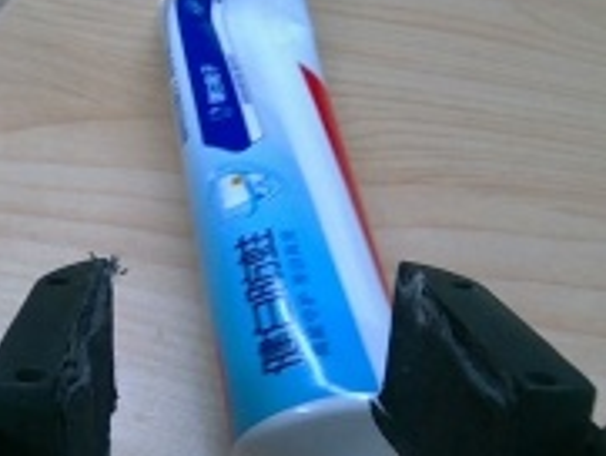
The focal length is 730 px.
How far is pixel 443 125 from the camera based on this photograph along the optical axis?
0.230 metres

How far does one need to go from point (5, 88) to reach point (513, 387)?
0.196 meters

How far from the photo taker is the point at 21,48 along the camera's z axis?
23.6 centimetres

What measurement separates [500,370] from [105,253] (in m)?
0.130

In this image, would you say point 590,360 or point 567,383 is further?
point 590,360

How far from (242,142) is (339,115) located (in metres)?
0.070

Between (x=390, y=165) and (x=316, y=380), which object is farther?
(x=390, y=165)

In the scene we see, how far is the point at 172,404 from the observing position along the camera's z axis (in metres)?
0.159

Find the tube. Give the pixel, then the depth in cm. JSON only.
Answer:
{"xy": [272, 229], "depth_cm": 14.7}

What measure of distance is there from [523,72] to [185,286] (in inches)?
5.40

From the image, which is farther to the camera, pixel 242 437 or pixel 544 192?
pixel 544 192

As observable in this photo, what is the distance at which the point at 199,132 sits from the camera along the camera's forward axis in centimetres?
16.9

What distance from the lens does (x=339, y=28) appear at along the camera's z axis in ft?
0.848

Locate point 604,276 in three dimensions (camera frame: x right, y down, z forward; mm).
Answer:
(76, 13, 198)

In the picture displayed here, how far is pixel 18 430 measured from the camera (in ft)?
0.224

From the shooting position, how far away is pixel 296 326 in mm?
132

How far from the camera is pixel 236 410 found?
129 millimetres

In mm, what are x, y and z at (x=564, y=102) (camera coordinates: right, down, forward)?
(79, -38, 243)
